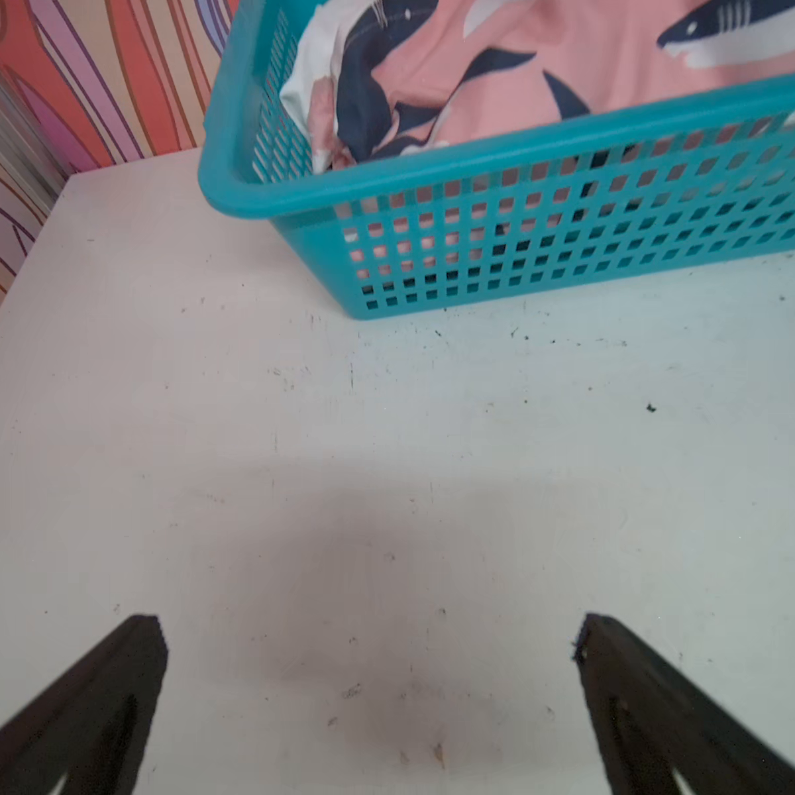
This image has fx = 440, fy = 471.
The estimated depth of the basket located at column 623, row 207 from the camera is 19.2 centimeters.
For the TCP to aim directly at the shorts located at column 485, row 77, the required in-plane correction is 4.9 centimeters to the right and 11.4 centimeters up.
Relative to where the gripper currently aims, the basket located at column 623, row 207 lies 11.1 centimeters to the right and 6.8 centimeters up.
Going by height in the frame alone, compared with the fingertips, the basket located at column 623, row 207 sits higher.
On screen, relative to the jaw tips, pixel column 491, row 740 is lower.
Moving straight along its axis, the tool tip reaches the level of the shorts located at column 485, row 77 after 15.6 centimeters.
